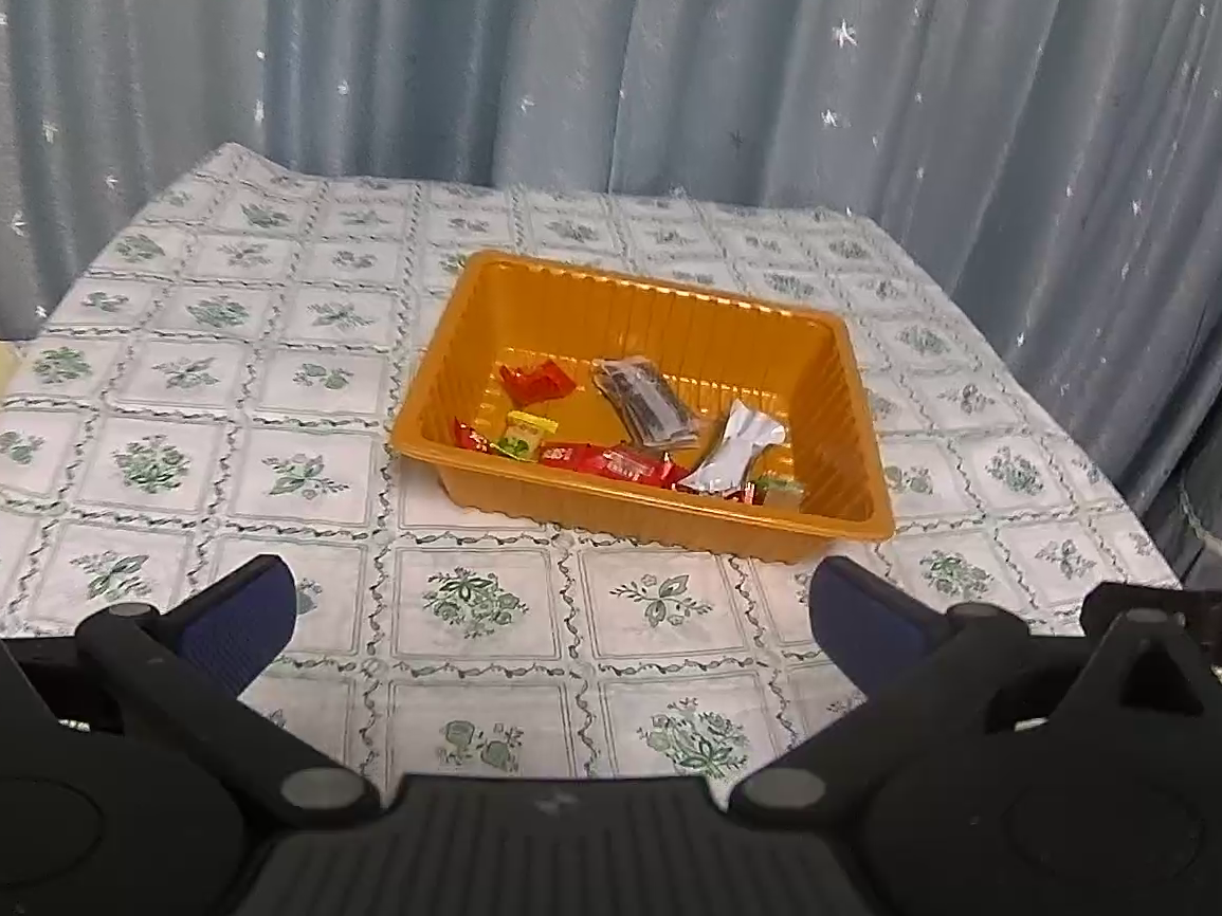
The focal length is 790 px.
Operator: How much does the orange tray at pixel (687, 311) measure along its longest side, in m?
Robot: around 0.277 m
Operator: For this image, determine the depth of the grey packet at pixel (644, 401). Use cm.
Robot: 51.4 cm from the camera.
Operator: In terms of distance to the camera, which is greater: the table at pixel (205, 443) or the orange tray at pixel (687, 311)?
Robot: The orange tray is further away.
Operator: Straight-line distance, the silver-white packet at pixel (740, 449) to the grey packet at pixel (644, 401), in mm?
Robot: Around 70 mm, point to point.
